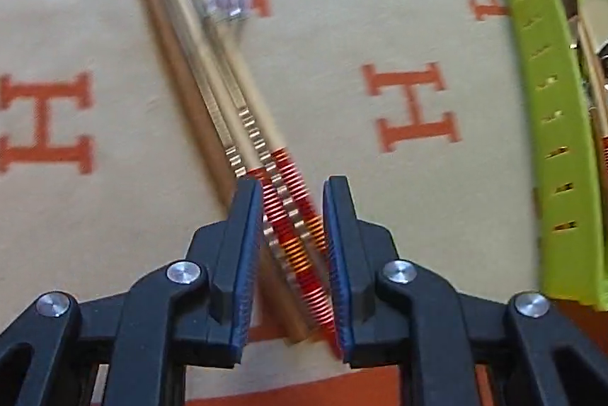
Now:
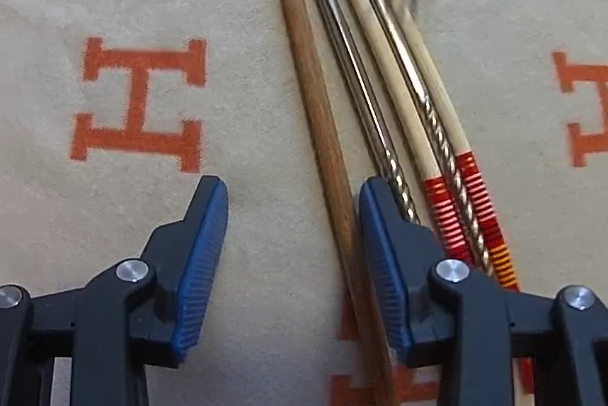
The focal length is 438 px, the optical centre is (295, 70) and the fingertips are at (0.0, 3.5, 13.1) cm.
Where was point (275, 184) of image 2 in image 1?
[152, 177]
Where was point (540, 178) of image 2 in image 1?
[352, 163]
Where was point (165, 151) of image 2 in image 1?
[67, 160]
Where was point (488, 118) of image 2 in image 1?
[304, 120]
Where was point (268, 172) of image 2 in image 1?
[146, 169]
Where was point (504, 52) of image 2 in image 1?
[318, 68]
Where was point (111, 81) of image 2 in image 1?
[20, 109]
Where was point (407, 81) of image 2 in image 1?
[230, 97]
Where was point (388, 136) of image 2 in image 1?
[232, 138]
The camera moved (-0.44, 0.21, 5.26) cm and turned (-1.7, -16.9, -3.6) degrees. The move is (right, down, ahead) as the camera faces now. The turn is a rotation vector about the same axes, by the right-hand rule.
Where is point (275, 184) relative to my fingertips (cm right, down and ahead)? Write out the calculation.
Match in image 1: (152, 177)
Lens distortion: too large to triangulate
Depth ≈ 13.8 cm
Right of the camera = (x − centre x) × depth ÷ focal length = (275 − 295) × 13.8 ÷ 438 = -0.6 cm
Down from the camera = (y − centre y) × depth ÷ focal length = (184 − 70) × 13.8 ÷ 438 = 3.6 cm
From the fingertips = (right, down, depth) − fingertips = (-0.6, 3.6, 13.8) − (0.0, 3.5, 13.1) = (-0.6, 0.1, 0.7) cm
Is that point where the fingertips would close? maybe
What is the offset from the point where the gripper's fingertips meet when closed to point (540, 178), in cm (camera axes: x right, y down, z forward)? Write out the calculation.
Match in image 1: (352, 163)
Lens distortion: too large to triangulate
Depth ≈ 13.9 cm
Right of the camera ≈ 9.0 cm
Down from the camera ≈ 4.0 cm
From the fingertips = (right, down, depth) − fingertips = (9.0, 4.0, 13.9) − (0.0, 3.5, 13.1) = (9.0, 0.5, 0.8) cm
Is that point where the fingertips would close? no
